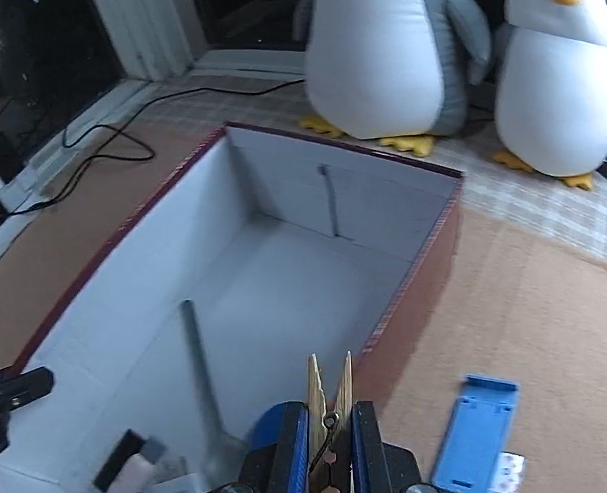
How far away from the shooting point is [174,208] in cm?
29.6

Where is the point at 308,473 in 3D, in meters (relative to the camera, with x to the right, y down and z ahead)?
(0.001, 0.059, 0.098)

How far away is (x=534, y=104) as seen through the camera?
310 mm

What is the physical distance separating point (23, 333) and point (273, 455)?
0.396 meters

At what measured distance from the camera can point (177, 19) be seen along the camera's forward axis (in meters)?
0.595

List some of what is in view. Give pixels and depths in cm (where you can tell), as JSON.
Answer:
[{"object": "red box", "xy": [422, 244]}, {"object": "blue plastic stand", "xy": [475, 436], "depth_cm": 21.8}, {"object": "small sticker sheet", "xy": [506, 479], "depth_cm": 19.5}, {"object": "wooden clothespin", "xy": [329, 459], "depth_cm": 10.1}]

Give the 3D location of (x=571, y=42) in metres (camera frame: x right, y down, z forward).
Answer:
(0.213, -0.178, 0.261)

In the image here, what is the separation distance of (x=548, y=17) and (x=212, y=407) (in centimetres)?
40.1

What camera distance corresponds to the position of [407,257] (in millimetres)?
317

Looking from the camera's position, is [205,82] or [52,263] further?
[205,82]

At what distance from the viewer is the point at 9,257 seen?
0.447 meters

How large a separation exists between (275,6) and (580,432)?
2.678 ft

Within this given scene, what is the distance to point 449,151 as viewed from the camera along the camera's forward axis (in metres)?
0.407

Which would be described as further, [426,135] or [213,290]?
[426,135]

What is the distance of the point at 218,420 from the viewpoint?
0.263 m

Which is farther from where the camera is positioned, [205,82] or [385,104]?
[205,82]

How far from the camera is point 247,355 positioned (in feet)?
0.962

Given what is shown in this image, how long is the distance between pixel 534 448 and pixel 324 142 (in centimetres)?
24.4
